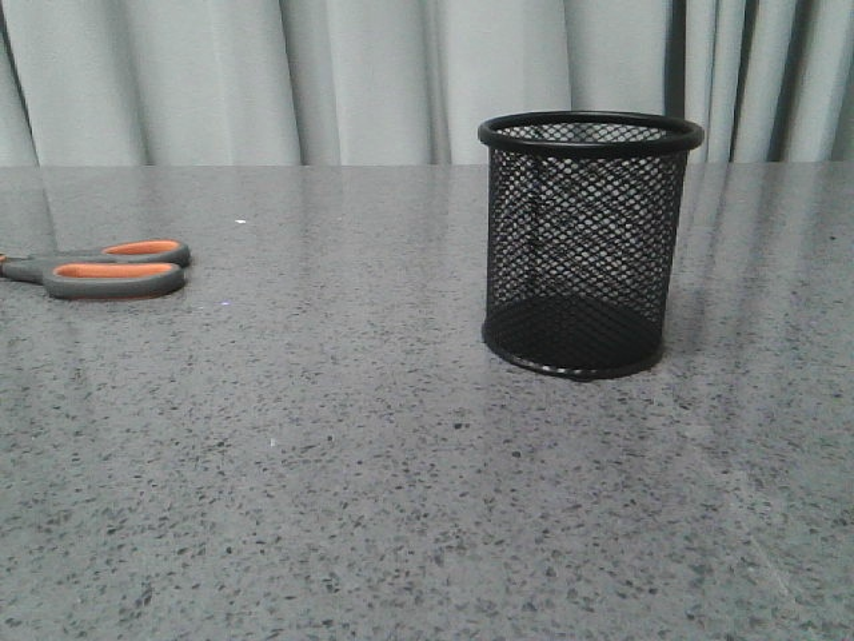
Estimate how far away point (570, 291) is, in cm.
25.7
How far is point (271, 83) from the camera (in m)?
0.641
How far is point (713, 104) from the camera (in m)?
0.662
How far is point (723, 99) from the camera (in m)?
0.661
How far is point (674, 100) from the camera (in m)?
0.770
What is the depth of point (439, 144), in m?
0.719
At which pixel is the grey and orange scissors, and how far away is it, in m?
(135, 269), 0.374 m
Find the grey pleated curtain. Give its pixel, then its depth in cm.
(83, 82), 63.7 cm
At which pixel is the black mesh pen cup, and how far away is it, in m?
(583, 235), 0.249 m
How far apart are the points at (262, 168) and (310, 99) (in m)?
0.094
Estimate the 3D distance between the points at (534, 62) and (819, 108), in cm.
29.6
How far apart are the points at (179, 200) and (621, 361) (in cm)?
59.3
